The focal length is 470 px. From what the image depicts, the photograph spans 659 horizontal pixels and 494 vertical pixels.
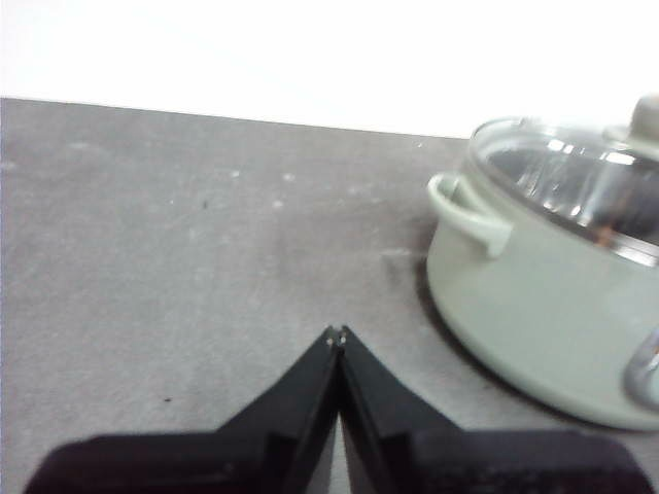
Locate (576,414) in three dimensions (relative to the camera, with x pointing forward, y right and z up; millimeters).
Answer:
(308, 157, -109)

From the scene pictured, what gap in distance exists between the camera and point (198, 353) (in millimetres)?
327

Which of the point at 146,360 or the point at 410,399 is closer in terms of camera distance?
the point at 410,399

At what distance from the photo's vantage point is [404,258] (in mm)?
465

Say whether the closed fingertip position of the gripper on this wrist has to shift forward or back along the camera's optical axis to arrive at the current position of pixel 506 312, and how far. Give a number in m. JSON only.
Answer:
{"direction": "forward", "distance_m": 0.174}

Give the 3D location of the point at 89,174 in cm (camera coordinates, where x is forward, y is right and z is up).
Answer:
(51.2, -27.0, 8.0)

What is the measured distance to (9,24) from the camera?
621mm

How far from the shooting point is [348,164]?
0.64 m

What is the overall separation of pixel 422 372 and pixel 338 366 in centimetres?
25.2

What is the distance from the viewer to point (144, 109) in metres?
0.70

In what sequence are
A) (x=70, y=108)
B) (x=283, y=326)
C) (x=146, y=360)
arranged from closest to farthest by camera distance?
1. (x=146, y=360)
2. (x=283, y=326)
3. (x=70, y=108)

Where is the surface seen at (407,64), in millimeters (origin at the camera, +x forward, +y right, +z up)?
(728, 109, 285)

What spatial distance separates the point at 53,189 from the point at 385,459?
51.1 cm

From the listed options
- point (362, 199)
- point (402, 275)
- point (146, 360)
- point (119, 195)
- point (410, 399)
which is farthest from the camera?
point (362, 199)

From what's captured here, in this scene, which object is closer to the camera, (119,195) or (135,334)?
(135,334)

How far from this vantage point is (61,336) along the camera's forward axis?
323 mm

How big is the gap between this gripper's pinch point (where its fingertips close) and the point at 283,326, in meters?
0.23

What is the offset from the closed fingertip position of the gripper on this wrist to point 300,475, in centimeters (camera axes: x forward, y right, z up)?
(-5.5, -0.6, -1.1)

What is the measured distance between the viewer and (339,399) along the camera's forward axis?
0.12 m

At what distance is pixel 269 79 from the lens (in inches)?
28.08

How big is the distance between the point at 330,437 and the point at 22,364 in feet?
0.90

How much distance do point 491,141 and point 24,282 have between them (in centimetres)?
38.2

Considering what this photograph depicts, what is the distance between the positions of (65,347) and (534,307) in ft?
1.01

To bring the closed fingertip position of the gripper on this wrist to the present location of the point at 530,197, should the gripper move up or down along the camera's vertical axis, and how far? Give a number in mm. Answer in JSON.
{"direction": "up", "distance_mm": 58}

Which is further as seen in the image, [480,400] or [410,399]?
[480,400]

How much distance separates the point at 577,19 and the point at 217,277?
0.68 meters

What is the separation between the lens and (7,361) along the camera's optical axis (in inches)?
11.77
